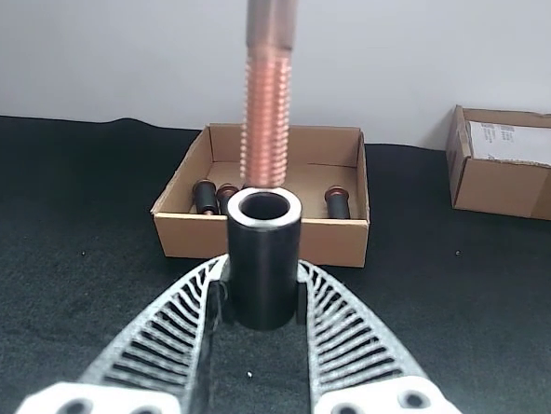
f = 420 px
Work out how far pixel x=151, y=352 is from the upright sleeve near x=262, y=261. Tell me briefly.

Roughly 0.032 metres.

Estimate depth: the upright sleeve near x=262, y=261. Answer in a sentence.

It's 0.103 metres away.

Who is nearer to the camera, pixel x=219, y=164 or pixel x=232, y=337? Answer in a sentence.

Pretty sure it's pixel x=232, y=337.

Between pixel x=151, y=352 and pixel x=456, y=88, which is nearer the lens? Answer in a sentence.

Pixel x=151, y=352 is closest.

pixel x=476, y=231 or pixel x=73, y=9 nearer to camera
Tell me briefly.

Going with pixel x=476, y=231.

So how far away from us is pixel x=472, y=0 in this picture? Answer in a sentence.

The camera is 0.371 metres from pixel x=472, y=0.

